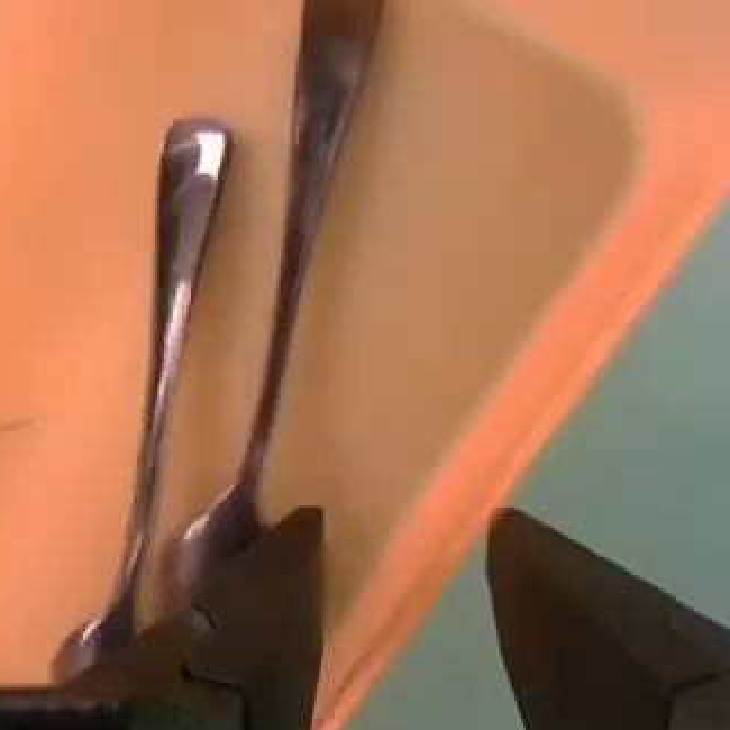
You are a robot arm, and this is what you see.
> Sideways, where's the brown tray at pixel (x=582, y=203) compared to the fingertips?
right: 43 mm
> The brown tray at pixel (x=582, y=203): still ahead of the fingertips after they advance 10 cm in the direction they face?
no
